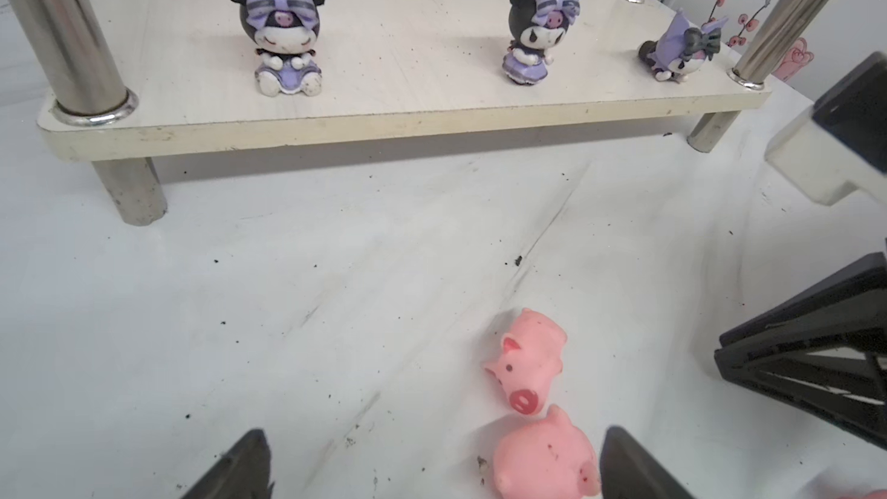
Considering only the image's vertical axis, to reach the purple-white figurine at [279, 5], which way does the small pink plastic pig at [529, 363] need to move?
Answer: Up.
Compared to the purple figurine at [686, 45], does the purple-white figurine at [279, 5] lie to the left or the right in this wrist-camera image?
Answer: Left.
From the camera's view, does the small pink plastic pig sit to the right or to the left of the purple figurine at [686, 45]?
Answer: Left.
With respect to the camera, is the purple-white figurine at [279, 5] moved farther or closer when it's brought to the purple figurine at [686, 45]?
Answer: Farther.
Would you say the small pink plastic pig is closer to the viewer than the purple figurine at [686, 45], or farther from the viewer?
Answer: Closer.
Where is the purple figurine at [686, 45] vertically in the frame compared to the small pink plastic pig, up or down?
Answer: Up.
